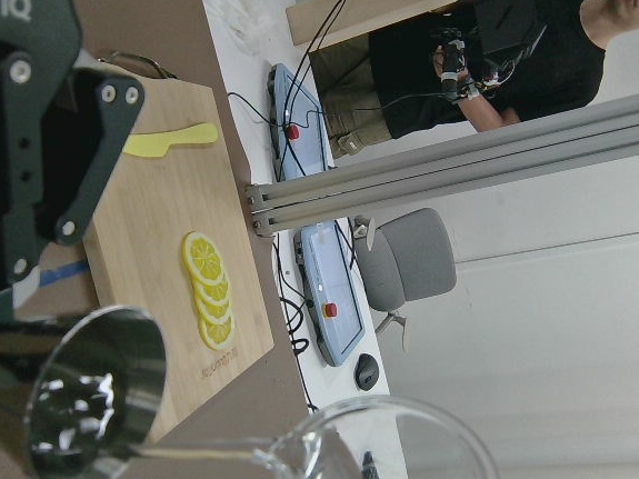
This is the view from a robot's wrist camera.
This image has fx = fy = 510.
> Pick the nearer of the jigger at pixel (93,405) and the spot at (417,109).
the jigger at pixel (93,405)
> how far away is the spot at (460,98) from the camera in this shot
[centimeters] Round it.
134 centimeters
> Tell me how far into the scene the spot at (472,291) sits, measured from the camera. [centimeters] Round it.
255 centimeters
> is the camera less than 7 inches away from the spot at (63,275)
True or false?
false
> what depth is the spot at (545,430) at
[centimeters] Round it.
253 centimeters
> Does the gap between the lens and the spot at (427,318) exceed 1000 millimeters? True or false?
true
